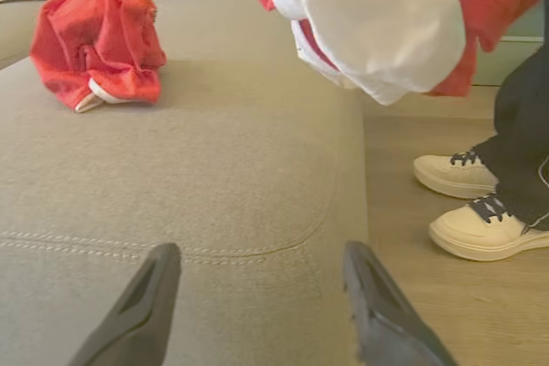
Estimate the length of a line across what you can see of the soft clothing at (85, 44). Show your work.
Actual span ≈ 12.4 cm
Edges: (31, 52), (156, 35)
Span in pixels = √((156 − 31)² + (52 − 35)²) = 126 px
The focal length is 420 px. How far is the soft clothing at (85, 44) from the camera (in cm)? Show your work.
Distance from the camera = focal length × actual span / span in pixels = 420 × 12.4 / 126 = 41.3 cm
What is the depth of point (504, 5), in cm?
19.1
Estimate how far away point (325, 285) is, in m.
0.32
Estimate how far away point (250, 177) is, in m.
0.34
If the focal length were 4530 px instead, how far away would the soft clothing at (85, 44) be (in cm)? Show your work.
Distance from the camera = focal length × actual span / span in pixels = 4530 × 12.4 / 126 = 445.8 cm
